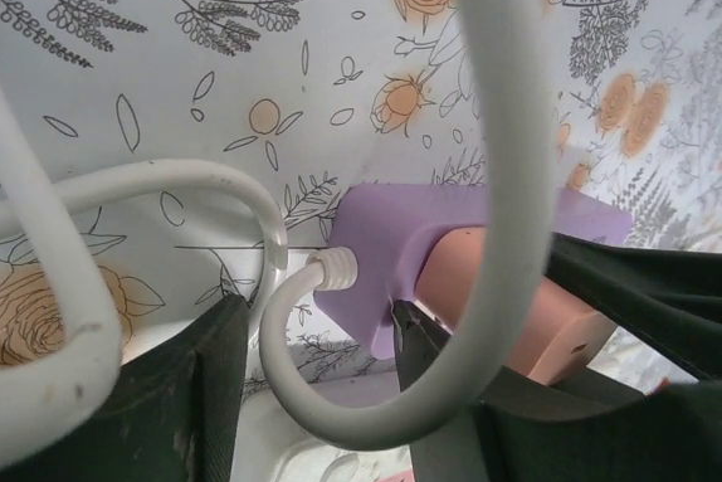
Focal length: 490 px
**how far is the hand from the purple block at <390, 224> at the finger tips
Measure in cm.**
I'd put it at 3.3 cm.

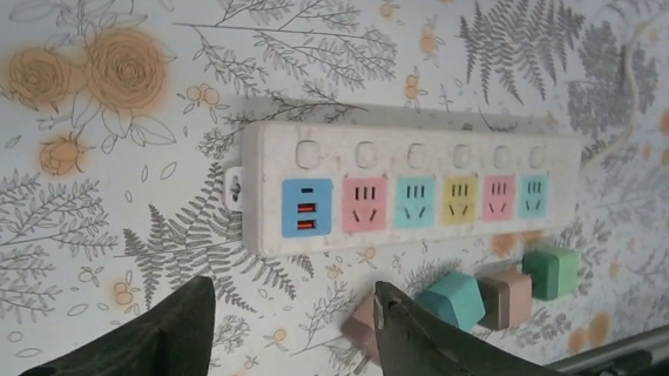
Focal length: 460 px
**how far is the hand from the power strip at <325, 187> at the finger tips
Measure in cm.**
I'd put it at 13.7 cm.

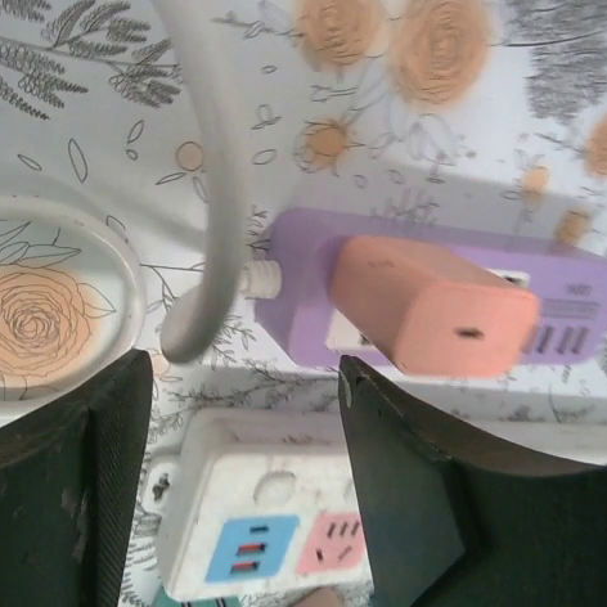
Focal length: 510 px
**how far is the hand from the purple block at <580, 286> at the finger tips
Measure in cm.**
I'd put it at 15.3 cm.

